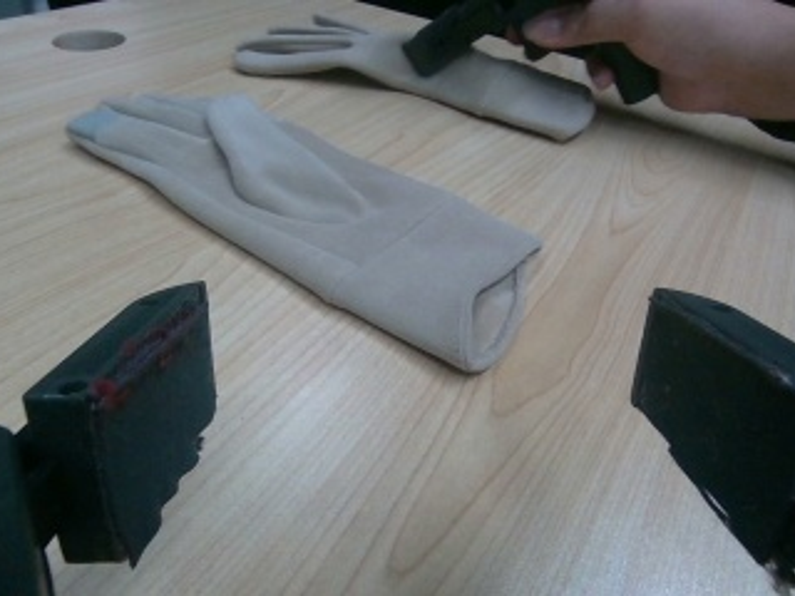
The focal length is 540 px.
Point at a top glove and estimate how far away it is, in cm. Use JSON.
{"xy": [493, 88], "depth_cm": 33.7}
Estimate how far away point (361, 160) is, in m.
0.270
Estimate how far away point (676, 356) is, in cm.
8.6
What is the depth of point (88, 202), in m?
0.239
